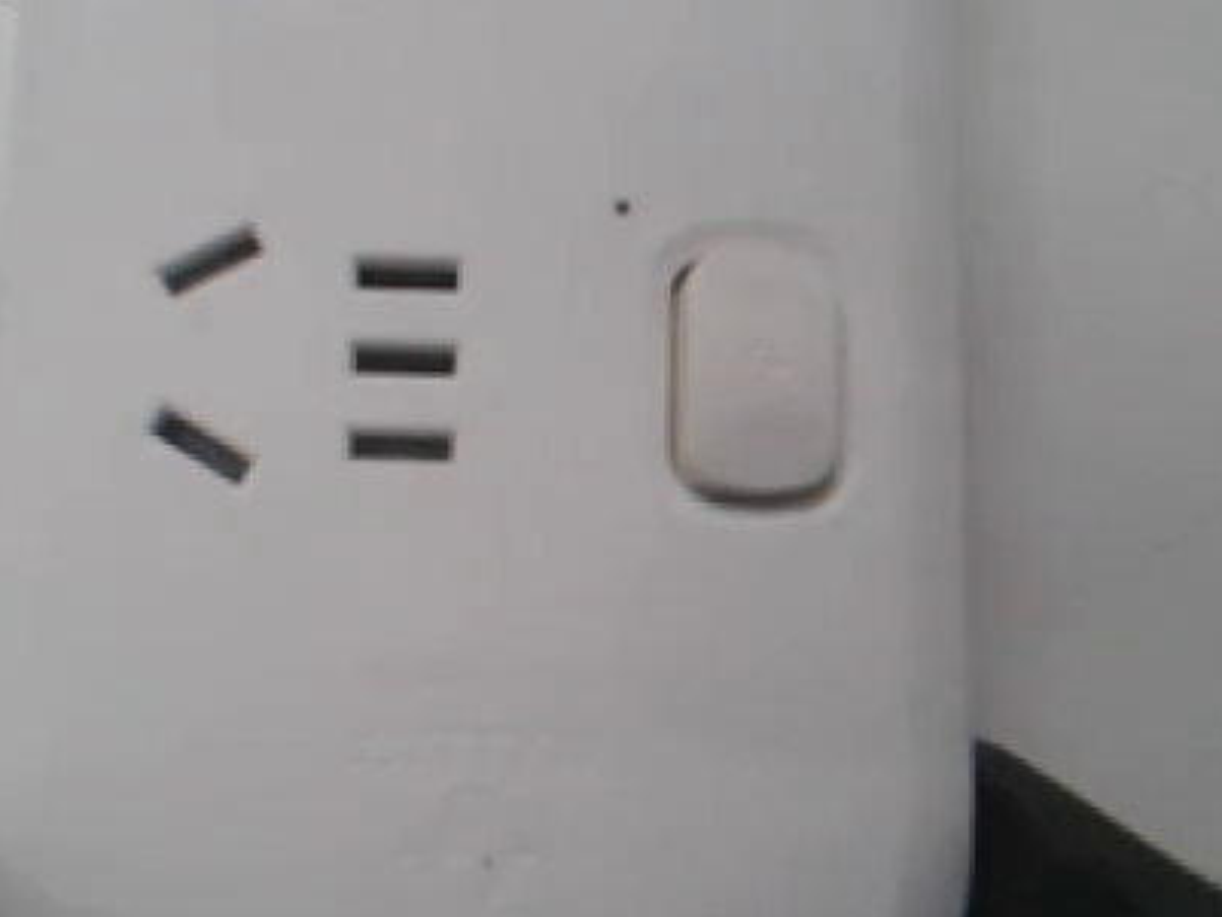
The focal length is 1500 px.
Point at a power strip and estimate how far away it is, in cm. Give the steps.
Pixel: (461, 613)
Opposite edges: (10, 473), (958, 473)
Apparent size = 958 − 10 = 948 px
Actual size ≈ 6.6 cm
Depth = focal length × actual size ÷ apparent size = 1500 × 6.6 ÷ 948 = 10.4 cm
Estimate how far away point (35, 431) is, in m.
0.104
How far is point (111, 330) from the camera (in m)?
0.106
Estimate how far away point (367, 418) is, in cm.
10.4
